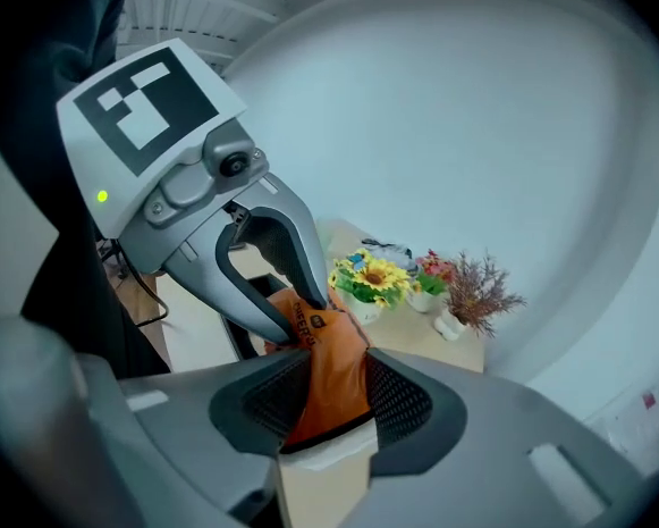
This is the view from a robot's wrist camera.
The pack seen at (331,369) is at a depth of 104 millimeters.
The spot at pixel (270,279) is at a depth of 359 millimeters.
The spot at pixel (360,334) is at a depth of 123 millimeters.
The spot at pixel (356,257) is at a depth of 373 millimeters.
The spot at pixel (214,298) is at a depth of 90 millimeters.
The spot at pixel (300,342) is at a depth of 112 millimeters.
